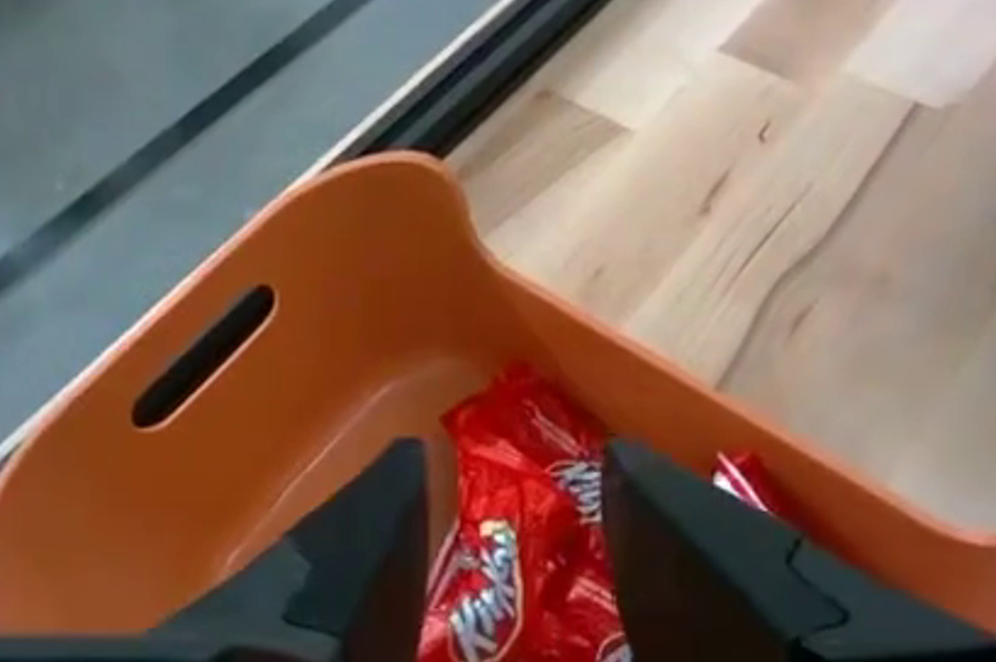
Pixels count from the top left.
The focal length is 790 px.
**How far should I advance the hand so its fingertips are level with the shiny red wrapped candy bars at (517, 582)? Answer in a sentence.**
Ignoring sideways offset, the shiny red wrapped candy bars at (517, 582) is ahead of the fingertips along the approach axis by 52 millimetres.

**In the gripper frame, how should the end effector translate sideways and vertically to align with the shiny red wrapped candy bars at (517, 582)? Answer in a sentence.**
It's 6 millimetres to the right and 59 millimetres down in the gripper's frame.

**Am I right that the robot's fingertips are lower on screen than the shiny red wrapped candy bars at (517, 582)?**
No.

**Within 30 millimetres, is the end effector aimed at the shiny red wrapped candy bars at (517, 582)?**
no

